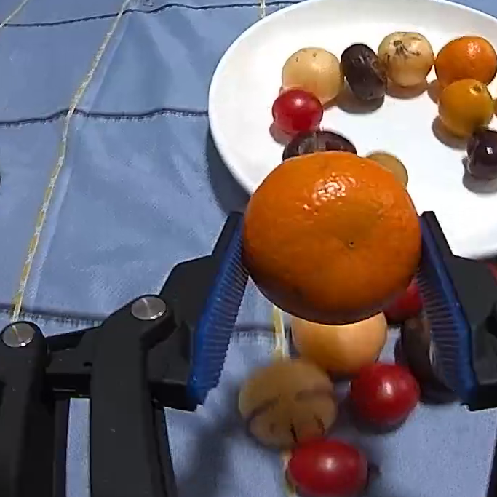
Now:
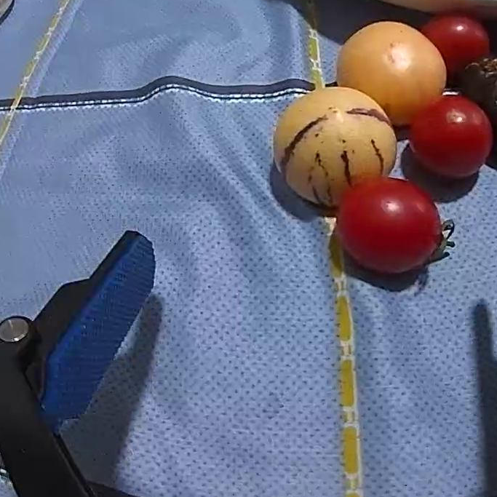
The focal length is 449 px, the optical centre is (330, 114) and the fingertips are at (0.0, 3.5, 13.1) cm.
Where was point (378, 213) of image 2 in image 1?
[318, 468]
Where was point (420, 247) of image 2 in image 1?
[349, 489]
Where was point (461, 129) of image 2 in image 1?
[390, 397]
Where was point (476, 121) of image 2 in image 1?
[405, 386]
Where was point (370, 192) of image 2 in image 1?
[313, 451]
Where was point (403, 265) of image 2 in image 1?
[337, 496]
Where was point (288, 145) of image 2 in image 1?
[250, 412]
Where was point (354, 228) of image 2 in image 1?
[299, 475]
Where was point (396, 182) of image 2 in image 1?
[334, 443]
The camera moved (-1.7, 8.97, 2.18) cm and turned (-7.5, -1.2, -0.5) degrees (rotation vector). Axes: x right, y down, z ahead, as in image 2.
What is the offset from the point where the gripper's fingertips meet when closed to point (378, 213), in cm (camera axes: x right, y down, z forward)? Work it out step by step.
Same point in image 1: (318, 468)
Lens distortion: too large to triangulate
Depth by eye ≈ 12.5 cm
Right of the camera = (x − centre x) × depth ÷ focal length = (378 − 330) × 12.5 ÷ 449 = 1.3 cm
Down from the camera = (y − centre y) × depth ÷ focal length = (213 − 114) × 12.5 ÷ 449 = 2.8 cm
Offset = (right, down, depth) − fingertips = (1.3, 2.8, 12.5) − (0.0, 3.5, 13.1) = (1.3, -0.7, -0.6) cm
Would closing now pinch that exact spot? yes
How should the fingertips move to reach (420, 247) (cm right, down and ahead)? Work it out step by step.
Same point in image 1: (349, 489)
Lens distortion: too large to triangulate
Depth by eye ≈ 12.4 cm
Right of the camera ≈ 2.6 cm
Down from the camera ≈ 3.8 cm
Offset = (right, down, depth) − fingertips = (2.6, 3.8, 12.4) − (0.0, 3.5, 13.1) = (2.6, 0.3, -0.7) cm
Would closing now pinch that exact spot? maybe
